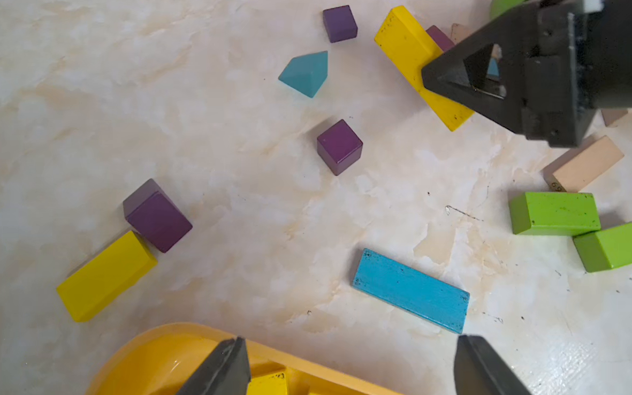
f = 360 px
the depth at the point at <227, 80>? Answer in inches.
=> 13.9 inches.
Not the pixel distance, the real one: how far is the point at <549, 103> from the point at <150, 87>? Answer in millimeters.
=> 336 millimeters.
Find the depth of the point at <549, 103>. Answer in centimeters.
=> 16.0 centimeters.
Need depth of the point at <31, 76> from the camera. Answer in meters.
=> 0.355 meters.
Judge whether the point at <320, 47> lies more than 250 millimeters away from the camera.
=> Yes.
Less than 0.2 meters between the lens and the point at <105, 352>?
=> No.
